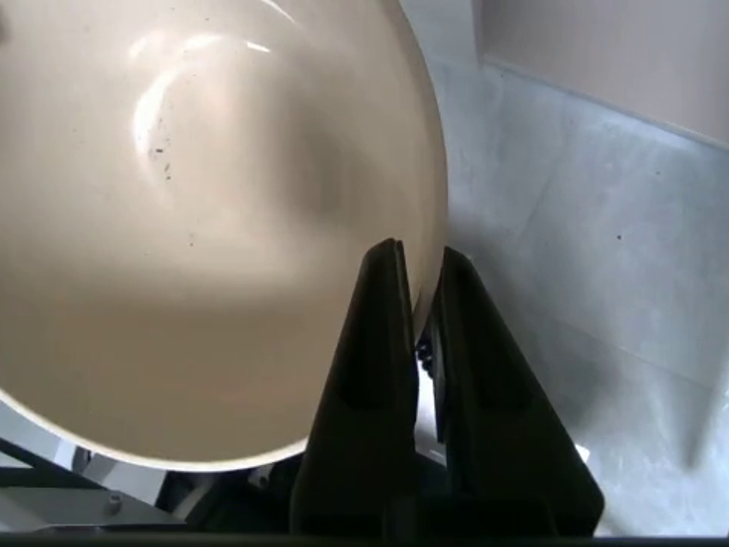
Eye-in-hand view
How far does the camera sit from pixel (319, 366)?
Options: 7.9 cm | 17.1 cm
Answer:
17.1 cm
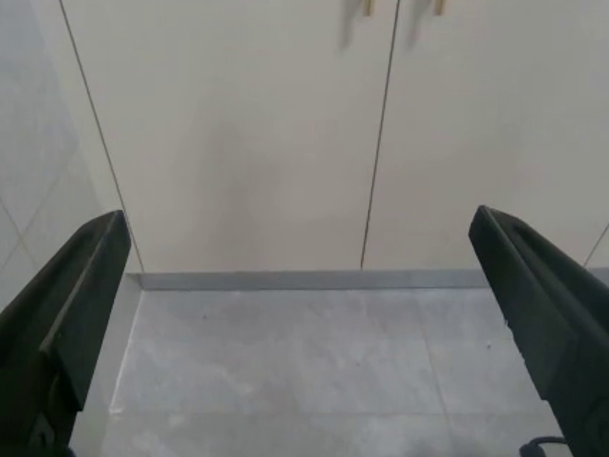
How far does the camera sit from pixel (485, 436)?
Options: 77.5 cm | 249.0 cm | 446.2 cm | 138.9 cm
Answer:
77.5 cm
